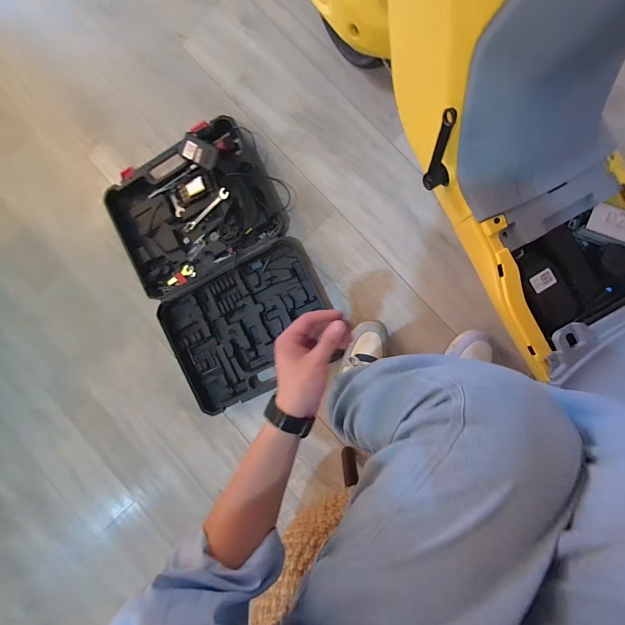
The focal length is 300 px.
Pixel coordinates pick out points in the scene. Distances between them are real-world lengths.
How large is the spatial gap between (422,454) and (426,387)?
0.244 ft

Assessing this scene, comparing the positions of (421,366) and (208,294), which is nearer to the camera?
(421,366)

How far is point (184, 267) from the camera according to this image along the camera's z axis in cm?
81.4

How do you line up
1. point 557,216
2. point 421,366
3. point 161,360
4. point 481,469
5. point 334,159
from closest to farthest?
point 481,469
point 421,366
point 557,216
point 334,159
point 161,360

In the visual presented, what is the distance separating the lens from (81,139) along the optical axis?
83.8 centimetres

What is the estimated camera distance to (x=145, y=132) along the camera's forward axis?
80.2 cm

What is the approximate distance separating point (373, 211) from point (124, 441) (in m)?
0.979

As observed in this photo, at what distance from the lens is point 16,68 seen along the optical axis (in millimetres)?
857

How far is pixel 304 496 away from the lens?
77.5 cm

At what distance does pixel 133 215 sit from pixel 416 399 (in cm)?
83.0

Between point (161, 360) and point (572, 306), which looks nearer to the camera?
point (572, 306)

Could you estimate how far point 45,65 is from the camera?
0.847 m

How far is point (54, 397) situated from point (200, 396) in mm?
503

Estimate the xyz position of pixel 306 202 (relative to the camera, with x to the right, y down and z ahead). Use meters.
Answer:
(-0.016, -0.282, 0.764)

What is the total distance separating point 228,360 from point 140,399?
1.074 ft

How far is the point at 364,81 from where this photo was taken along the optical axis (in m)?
0.722

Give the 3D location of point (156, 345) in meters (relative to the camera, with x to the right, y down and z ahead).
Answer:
(-0.447, 0.094, 0.857)

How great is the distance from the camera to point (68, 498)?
0.929 metres

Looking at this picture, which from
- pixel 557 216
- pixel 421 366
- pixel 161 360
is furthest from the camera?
pixel 161 360

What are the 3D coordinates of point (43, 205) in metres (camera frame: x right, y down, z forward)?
(-0.758, -0.301, 0.843)

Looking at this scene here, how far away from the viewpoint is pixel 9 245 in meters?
0.878

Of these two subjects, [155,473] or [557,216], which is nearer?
[557,216]

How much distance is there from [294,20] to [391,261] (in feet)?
2.085
